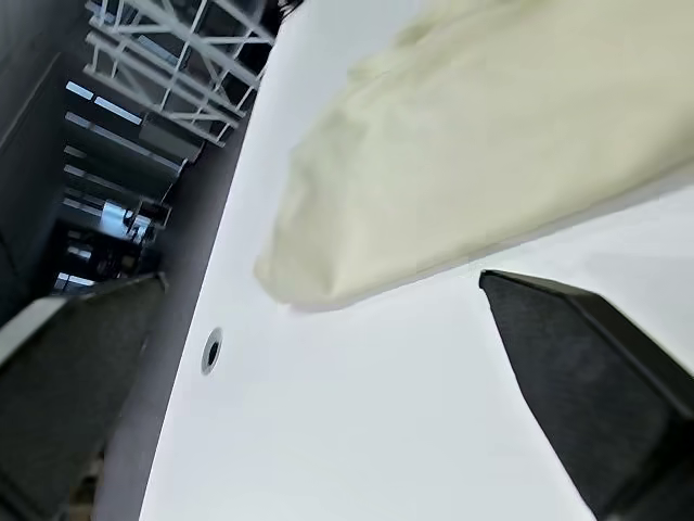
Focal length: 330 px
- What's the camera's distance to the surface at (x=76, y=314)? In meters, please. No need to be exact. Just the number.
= 0.06
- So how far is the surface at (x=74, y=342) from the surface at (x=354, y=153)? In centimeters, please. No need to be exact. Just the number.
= 29
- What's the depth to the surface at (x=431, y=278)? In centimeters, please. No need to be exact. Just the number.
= 19
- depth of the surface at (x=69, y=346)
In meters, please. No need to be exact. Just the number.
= 0.06
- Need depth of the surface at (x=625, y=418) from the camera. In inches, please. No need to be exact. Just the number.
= 2
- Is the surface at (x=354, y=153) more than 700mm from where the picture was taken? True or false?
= false
